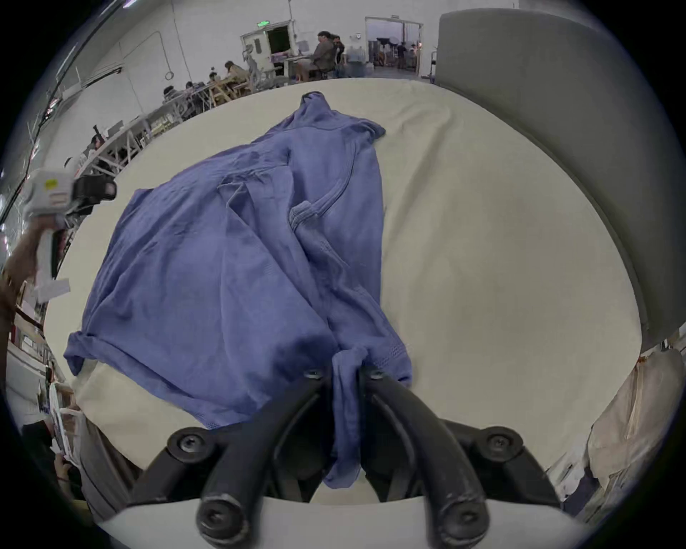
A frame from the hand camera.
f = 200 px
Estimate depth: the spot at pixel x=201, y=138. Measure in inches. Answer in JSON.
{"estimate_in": 16.5}

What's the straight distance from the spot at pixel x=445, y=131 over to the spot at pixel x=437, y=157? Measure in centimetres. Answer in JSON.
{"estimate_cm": 13.9}

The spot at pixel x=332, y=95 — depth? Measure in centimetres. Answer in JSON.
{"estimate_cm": 48.7}

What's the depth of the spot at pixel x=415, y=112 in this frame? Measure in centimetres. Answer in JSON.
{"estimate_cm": 36.0}

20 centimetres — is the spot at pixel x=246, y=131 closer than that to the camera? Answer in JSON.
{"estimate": false}

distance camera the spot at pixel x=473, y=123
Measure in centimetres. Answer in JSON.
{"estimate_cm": 34.5}

